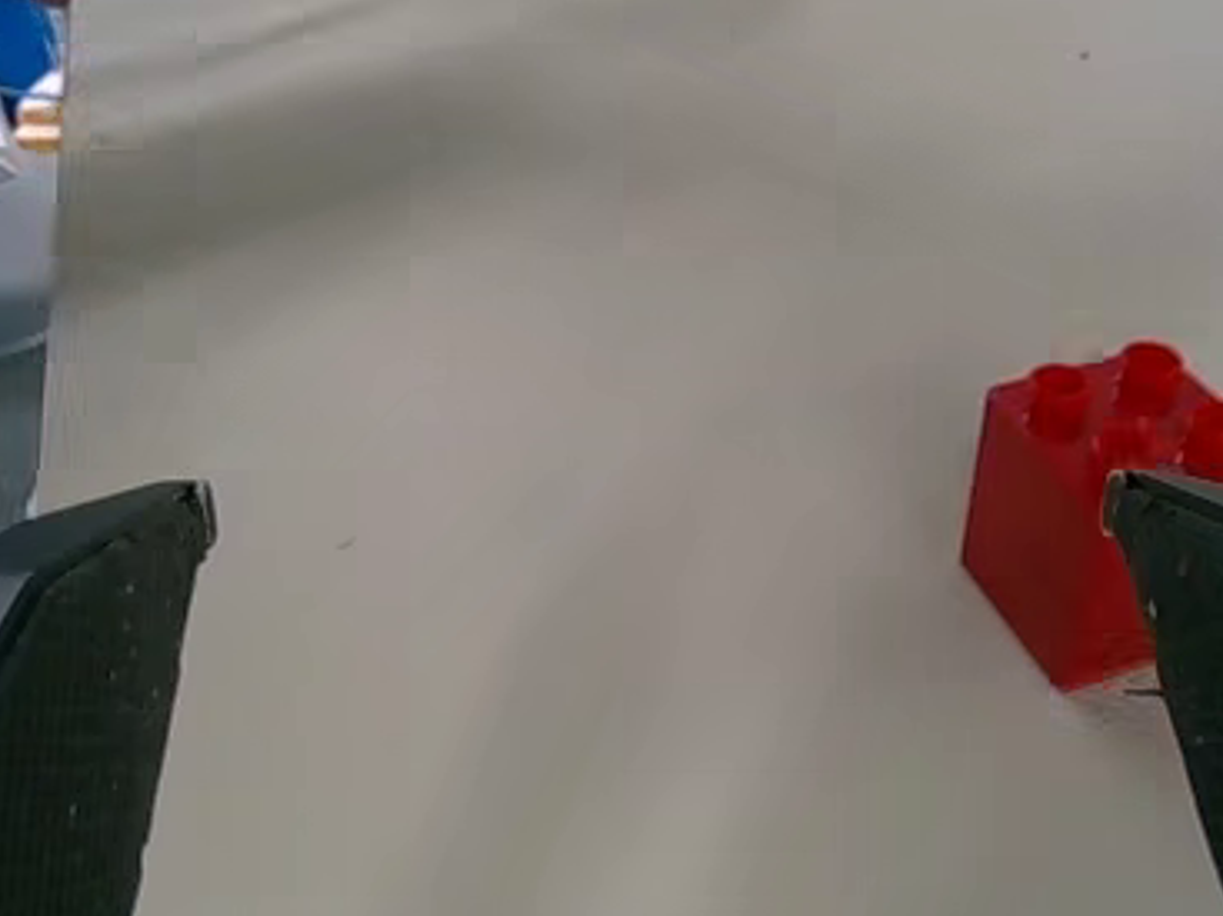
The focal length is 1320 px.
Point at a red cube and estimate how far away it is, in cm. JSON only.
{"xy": [1064, 431], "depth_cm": 19.2}
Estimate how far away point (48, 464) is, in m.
0.26
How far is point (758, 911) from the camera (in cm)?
17.6
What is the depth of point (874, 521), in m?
0.23
